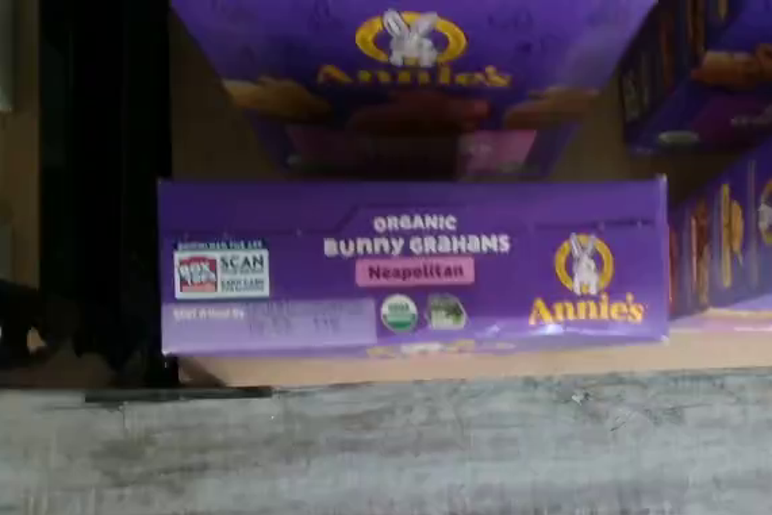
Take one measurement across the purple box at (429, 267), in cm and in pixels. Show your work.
True size ≈ 13.4 cm
Edge pixels: (162, 270), (667, 266)
Apparent size = sqrt((667 - 162)^2 + (270 - 266)^2) = 505 px
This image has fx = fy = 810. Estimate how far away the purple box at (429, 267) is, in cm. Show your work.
Distance from the camera = focal length * true size / apparent size = 810 * 13.4 / 505 = 21.5 cm
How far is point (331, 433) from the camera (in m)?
0.485
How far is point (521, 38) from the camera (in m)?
0.250
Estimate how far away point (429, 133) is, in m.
0.338
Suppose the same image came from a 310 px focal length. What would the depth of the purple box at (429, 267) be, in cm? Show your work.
Distance from the camera = focal length * true size / apparent size = 310 * 13.4 / 505 = 8.2 cm
